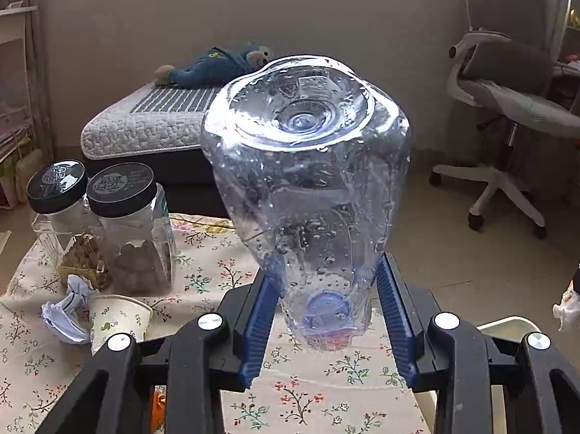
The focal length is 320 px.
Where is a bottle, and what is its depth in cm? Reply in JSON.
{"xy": [305, 146], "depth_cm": 7.3}
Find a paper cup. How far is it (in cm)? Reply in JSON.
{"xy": [113, 314], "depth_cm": 26.6}
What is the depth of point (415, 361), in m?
0.070
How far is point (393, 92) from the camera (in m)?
1.296
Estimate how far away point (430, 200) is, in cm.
121.0
